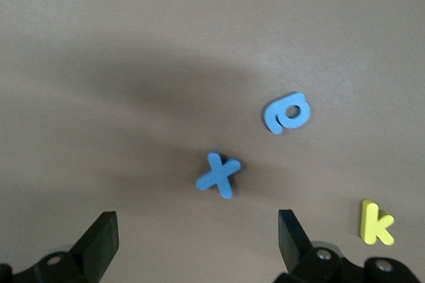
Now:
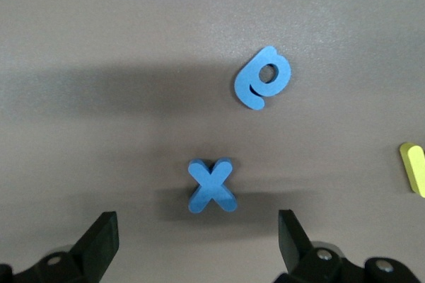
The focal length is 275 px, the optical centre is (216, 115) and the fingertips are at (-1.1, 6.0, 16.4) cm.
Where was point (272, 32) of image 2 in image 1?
[307, 83]
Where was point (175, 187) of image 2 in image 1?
[192, 164]
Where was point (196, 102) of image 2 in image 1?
[233, 110]
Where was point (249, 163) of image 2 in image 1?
[252, 169]
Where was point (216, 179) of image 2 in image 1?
[224, 171]
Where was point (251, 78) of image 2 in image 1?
[279, 110]
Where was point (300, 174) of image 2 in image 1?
[285, 192]
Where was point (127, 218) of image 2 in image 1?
[143, 182]
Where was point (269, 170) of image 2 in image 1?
[264, 180]
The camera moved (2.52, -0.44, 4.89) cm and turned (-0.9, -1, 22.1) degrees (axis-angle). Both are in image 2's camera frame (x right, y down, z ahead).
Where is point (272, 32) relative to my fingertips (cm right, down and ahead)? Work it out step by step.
In image 1: (307, 83)
Lens distortion: small
With the camera's turn undone = (307, 83) rotated by (0.9, 1, -22.1) degrees = (293, 45)
Disparity in x = 293 − 272 = 21 px
Pixels from centre = 293 − 216 = 77 px
Depth = (focal length × move right − pixels from centre × move ahead) / disparity = (275 × 2.52 − 77 × 4.89) / 21 = (693 − 376.53) / 21 = 316.47 / 21 = 15.1 cm
Right of the camera = (x − centre x) × depth / focal length = (272 − 216) × 15.1 / 275 = 3.1 cm
Down from the camera = (y − centre y) × depth / focal length = (32 − 115) × 15.1 / 275 = -4.6 cm
Offset = (right, down, depth) − fingertips = (3.1, -4.6, 15.1) − (-1.1, 6.0, 16.4) = (4.2, -10.6, -1.3) cm
Is that point where the fingertips would close? no
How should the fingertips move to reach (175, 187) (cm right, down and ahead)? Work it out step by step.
In image 1: (192, 164)
Lens distortion: small
With the camera's turn undone = (192, 164) rotated by (0.9, 1, -22.1) degrees = (216, 164)
Disparity in x = 216 − 175 = 41 px
Pixels from centre = 216 − 216 = 0 px
Depth = (focal length × move right − pixels from centre × move ahead) / disparity = (275 × 2.52 − 0 × 4.89) / 41 = (693 − 0) / 41 = 693 / 41 = 16.9 cm
Right of the camera = (x − centre x) × depth / focal length = (175 − 216) × 16.9 / 275 = -2.5 cm
Down from the camera = (y − centre y) × depth / focal length = (187 − 115) × 16.9 / 275 = 4.4 cm
Offset = (right, down, depth) − fingertips = (-2.5, 4.4, 16.9) − (-1.1, 6.0, 16.4) = (-1.4, -1.6, 0.5) cm
Is that point where the fingertips would close? maybe
